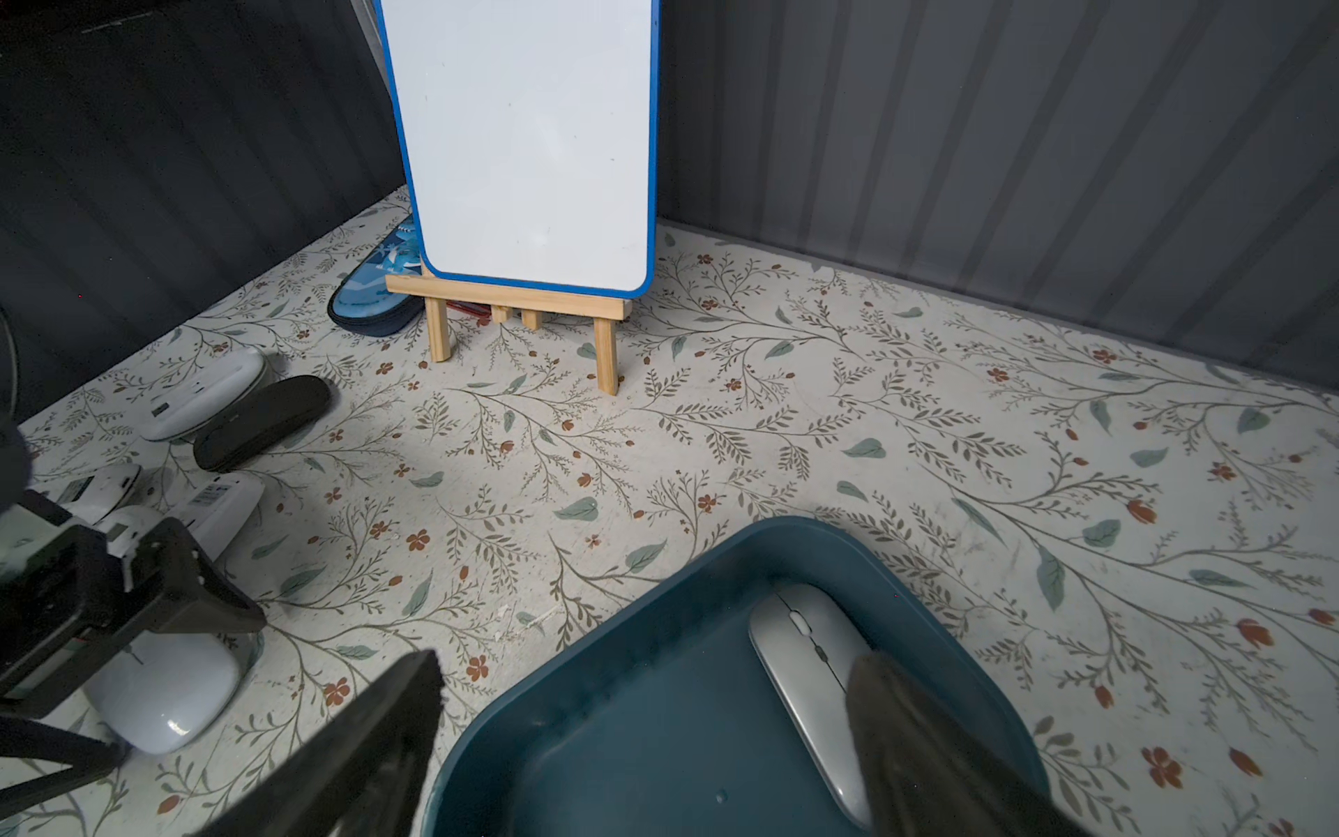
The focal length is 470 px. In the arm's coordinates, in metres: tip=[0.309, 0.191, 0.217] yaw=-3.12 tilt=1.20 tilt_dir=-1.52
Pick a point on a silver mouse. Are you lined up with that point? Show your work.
Silver mouse: at (807, 653)
Going straight down, the gripper lands at: (680, 794)
Offset right in the picture ≈ 0.073 m
Offset up in the picture ≈ 0.055 m
Picture right, in the arm's axes = (cos(yaw), sin(yaw)) = (cos(-3.12), sin(-3.12)) = (-1.000, -0.022)
Picture up, in the arm's axes = (-sin(yaw), cos(yaw)) = (0.022, -1.000)
Move = offset right · picture right + offset up · picture up = 0.073 · (-1.000, -0.022) + 0.055 · (0.022, -1.000) = (-0.072, -0.057) m
Goal = tip + move = (0.309, 0.191) + (-0.072, -0.057) = (0.237, 0.134) m
Distance to move = √((-0.072)² + (-0.057)²) = 0.092 m
Lined up (within 0.02 m)? 0.092 ≥ 0.02, so no
